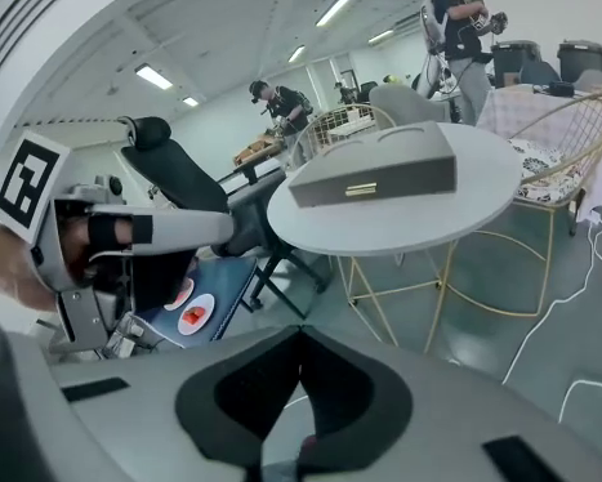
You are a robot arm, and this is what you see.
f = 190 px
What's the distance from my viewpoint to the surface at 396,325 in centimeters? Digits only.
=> 71.8
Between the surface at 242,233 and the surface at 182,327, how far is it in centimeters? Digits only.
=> 44.7
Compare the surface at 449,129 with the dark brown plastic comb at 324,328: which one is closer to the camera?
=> dark brown plastic comb not found
